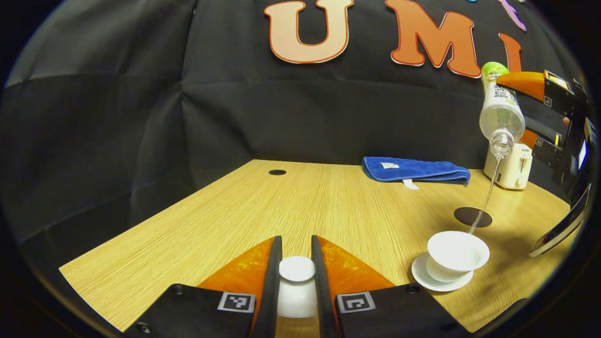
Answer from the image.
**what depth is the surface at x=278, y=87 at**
Around 64.8 centimetres

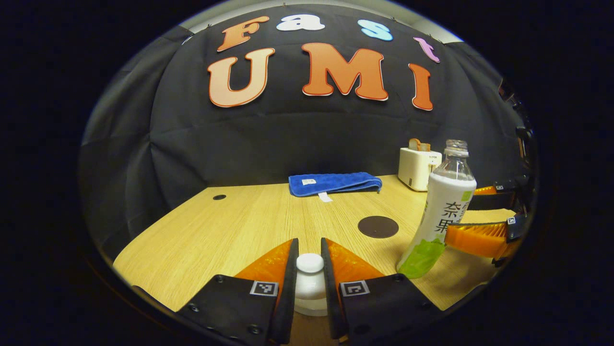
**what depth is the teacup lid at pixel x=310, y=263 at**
Around 10.3 centimetres

